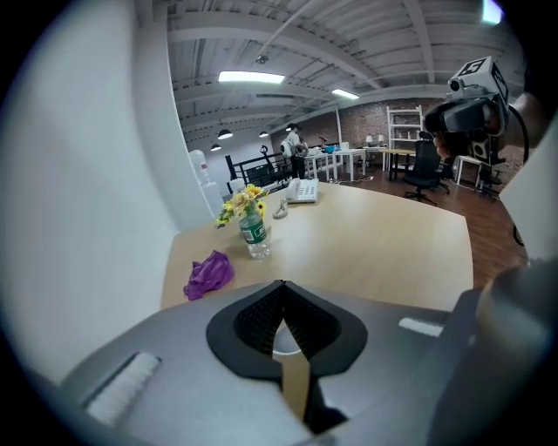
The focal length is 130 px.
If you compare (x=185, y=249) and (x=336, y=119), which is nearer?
(x=185, y=249)

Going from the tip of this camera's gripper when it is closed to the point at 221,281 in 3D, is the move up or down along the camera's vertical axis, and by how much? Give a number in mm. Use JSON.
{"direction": "down", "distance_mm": 97}

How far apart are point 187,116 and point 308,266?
17.081 ft

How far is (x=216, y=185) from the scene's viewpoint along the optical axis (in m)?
1.599

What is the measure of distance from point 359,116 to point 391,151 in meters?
2.572

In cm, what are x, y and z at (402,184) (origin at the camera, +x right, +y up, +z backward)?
(290.6, 87.8, -245.6)

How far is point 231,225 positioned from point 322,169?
461.6 centimetres

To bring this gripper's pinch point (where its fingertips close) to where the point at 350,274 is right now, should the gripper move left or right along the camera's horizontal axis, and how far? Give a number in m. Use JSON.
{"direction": "right", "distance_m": 0.150}

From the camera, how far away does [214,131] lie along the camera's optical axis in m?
4.582

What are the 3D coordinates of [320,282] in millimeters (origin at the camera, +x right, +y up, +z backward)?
(86, -139, -271)

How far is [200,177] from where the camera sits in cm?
146.3

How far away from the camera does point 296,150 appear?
274.2cm

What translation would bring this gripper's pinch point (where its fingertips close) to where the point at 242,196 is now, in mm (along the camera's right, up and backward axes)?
(-99, 110, -189)

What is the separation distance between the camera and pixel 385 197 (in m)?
0.545

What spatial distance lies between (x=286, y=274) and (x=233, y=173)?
4.163 meters

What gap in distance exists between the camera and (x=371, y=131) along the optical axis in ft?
11.728

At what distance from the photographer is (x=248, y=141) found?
17.089 ft

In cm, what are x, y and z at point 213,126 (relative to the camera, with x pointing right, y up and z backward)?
(-288.1, 396.0, -448.4)

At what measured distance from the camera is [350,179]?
3184 mm

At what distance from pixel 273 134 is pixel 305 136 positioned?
4.849ft

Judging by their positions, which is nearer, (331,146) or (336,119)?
(331,146)

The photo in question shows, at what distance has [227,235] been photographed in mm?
526

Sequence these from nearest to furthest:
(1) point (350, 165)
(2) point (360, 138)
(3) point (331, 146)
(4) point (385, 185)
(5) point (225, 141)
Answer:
(4) point (385, 185)
(1) point (350, 165)
(3) point (331, 146)
(2) point (360, 138)
(5) point (225, 141)

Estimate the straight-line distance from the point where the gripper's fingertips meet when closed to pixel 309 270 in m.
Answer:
0.218

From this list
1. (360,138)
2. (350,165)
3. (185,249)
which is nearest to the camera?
(185,249)

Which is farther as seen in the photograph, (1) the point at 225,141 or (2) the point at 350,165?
(1) the point at 225,141

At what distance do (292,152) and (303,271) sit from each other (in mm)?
2952
